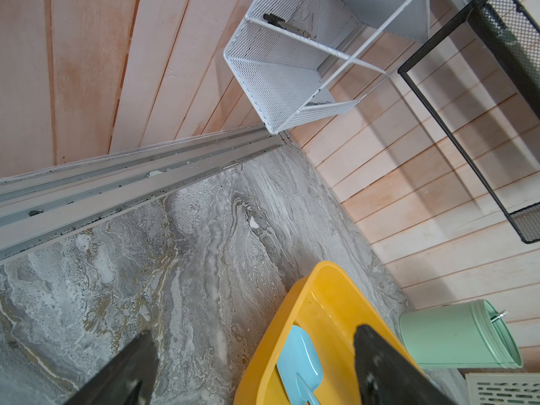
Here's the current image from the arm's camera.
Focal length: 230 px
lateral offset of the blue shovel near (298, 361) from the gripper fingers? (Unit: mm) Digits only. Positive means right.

52

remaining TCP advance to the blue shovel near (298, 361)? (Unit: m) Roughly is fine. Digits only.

0.10

